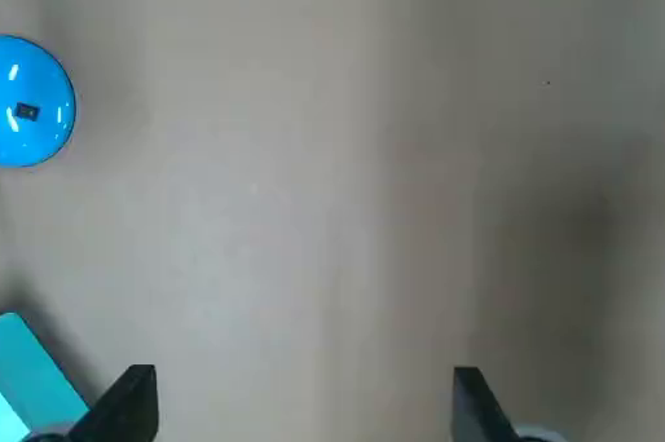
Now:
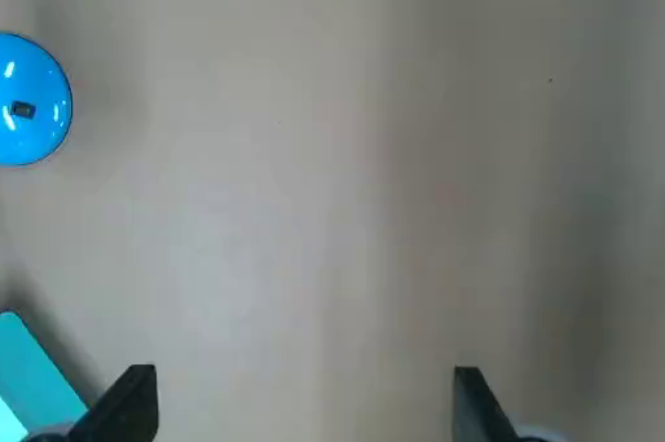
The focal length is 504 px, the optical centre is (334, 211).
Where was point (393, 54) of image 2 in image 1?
[393, 58]
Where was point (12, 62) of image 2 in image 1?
[16, 65]
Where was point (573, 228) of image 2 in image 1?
[570, 229]
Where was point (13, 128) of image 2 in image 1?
[16, 130]
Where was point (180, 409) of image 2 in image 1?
[180, 409]
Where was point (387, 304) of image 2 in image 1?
[386, 304]
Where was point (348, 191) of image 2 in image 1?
[348, 193]
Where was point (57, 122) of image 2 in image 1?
[60, 123]
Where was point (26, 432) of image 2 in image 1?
[28, 431]
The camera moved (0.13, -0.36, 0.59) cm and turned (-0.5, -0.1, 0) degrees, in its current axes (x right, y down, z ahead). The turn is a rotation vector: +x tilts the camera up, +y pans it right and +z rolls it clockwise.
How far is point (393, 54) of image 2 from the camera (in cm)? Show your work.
Same point in image 1: (393, 58)
Lens distortion: small
With the camera's turn undone = (393, 58) rotated by (0.5, 0.1, 0) degrees = (394, 53)
Shift in x = 394 - 393 = 1 px, too small to triangulate
Depth ~ 54.6 cm
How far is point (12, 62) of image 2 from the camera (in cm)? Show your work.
Same point in image 1: (16, 65)
Lens distortion: small
With the camera's turn undone = (16, 65) rotated by (0.5, 0.1, 0) degrees = (16, 60)
Shift in x = 16 - 12 = 4 px, too small to triangulate
Depth ~ 52.4 cm
